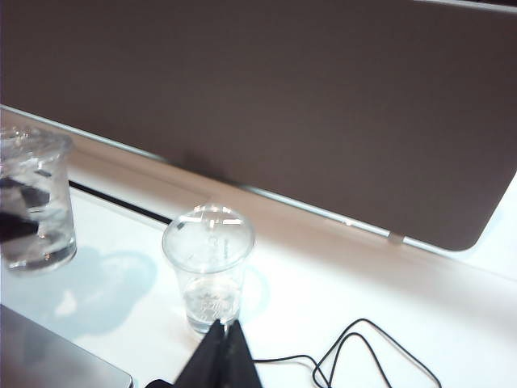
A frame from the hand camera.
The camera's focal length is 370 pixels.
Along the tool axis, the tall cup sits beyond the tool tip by 21.2 cm.
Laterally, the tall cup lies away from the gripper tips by 5.0 cm left.
